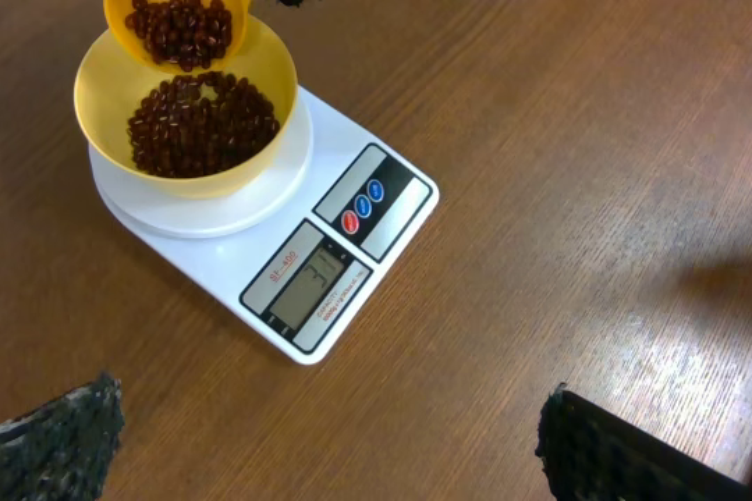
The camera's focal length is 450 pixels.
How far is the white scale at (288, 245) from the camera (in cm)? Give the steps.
Actual span ≈ 15.2 cm
Opposite edges: (188, 276), (322, 102)
Apparent span = √((322 - 188)² + (276 - 102)²) = 220 px
Depth = focal length × actual span / apparent span = 450 × 15.2 / 220 = 31.1 cm
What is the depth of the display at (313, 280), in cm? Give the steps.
Actual span ≈ 5.2 cm
Opposite edges: (282, 321), (333, 256)
Apparent span = √((333 - 282)² + (321 - 256)²) = 83 px
Depth = focal length × actual span / apparent span = 450 × 5.2 / 83 = 28.2 cm
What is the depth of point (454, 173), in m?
0.336
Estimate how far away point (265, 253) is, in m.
0.282
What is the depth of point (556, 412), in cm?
9.6
